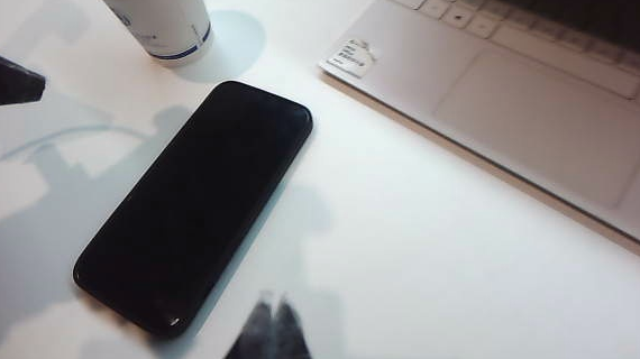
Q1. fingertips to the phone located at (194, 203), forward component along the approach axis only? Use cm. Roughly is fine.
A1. 17 cm

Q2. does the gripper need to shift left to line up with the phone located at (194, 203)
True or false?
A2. true

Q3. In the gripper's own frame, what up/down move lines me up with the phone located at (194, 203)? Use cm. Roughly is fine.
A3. 13 cm down

